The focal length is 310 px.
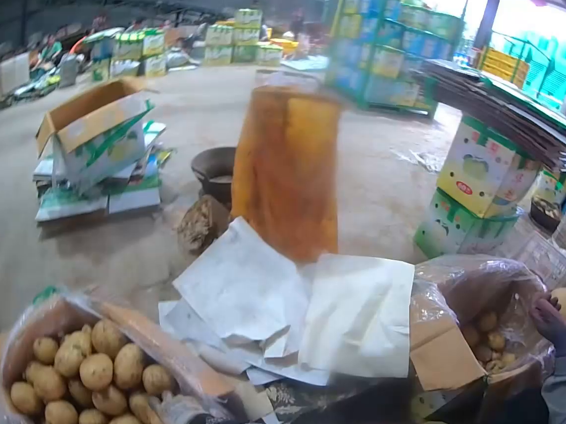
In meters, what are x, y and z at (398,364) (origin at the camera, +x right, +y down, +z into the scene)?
(0.265, 0.365, 0.625)

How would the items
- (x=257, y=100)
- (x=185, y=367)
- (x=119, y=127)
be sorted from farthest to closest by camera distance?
(x=119, y=127) > (x=257, y=100) > (x=185, y=367)

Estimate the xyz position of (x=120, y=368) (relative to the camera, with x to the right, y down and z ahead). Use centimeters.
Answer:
(-32.8, 28.7, 46.9)

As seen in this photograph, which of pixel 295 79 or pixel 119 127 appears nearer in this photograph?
pixel 295 79

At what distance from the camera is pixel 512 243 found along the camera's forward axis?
1.064 m

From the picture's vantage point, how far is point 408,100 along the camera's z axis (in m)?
2.932

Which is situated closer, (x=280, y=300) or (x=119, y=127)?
(x=280, y=300)

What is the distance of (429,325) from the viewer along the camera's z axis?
2.032 feet

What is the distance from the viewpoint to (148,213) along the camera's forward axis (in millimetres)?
1322

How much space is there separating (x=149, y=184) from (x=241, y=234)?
845 millimetres

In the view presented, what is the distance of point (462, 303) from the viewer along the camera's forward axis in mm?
852

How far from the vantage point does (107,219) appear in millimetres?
1216

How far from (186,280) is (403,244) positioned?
98.1 cm

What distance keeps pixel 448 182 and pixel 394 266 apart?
28.42 inches

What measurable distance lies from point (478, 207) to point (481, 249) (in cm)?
21.9

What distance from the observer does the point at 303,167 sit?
0.808 m

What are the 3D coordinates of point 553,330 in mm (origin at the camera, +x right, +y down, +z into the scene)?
(888, 397, 658)

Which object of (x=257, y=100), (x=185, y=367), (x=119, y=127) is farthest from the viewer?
(x=119, y=127)

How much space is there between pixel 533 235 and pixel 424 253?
56.8 cm

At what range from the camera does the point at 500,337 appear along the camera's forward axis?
0.797 metres

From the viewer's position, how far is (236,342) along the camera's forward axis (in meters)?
0.653

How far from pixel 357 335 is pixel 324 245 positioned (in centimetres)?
32.6
